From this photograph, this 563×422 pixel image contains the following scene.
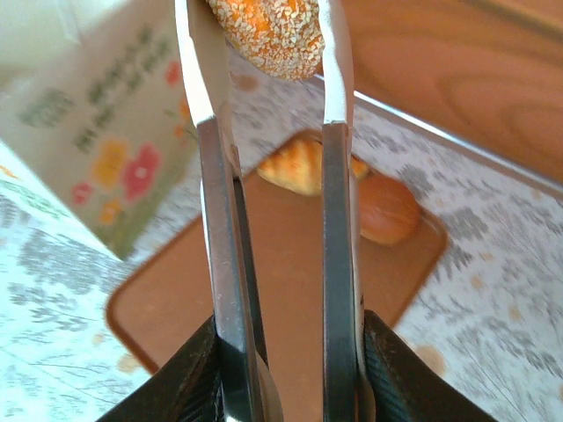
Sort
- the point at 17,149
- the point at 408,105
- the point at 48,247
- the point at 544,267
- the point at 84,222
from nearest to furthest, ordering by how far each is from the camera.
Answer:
the point at 17,149, the point at 84,222, the point at 48,247, the point at 544,267, the point at 408,105

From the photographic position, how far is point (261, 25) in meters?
0.114

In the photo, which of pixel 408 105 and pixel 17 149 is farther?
pixel 408 105

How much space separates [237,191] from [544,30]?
50.5cm

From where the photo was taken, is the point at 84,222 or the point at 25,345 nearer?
the point at 84,222

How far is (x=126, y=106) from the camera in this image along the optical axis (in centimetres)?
28.7

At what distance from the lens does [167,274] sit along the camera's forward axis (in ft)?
1.332

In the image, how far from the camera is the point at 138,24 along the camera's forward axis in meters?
0.256

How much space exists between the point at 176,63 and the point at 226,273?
0.325 metres

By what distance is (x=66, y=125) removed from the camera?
230mm

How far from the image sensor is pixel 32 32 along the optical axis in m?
0.293

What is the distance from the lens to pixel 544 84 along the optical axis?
45.4 centimetres

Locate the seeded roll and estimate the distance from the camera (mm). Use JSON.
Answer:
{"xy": [268, 35], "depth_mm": 116}

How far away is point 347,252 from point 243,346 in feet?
0.103

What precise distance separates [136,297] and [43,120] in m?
0.239

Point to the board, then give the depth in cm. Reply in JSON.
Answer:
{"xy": [176, 290], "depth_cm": 40.0}

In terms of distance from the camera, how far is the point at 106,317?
37.8 centimetres

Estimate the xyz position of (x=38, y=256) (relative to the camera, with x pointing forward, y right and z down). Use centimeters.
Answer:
(40.4, -29.1, 5.0)

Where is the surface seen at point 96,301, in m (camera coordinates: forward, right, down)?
(0.389, -0.213, 0.100)
